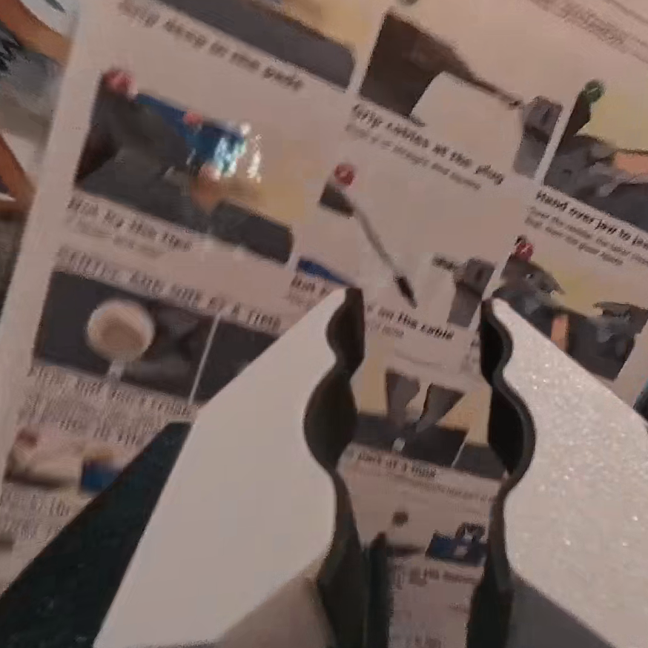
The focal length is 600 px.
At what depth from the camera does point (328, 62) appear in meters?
0.205

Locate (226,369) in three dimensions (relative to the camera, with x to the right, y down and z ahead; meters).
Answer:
(-0.034, 0.018, 0.228)

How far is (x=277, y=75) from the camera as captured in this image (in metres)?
0.205

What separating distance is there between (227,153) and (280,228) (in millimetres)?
29

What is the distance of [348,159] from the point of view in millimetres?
212

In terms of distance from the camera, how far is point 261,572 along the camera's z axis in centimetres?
7.1

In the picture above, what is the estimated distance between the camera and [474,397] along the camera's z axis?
0.242 metres

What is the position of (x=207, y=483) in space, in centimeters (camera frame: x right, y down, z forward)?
(-1.5, 2.3, 8.6)

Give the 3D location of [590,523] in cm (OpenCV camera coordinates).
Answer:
(3.5, 2.6, 7.1)

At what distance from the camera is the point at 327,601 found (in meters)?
0.069

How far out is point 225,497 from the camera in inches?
3.26

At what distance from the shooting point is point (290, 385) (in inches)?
4.10

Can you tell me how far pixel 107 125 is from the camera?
0.673 feet
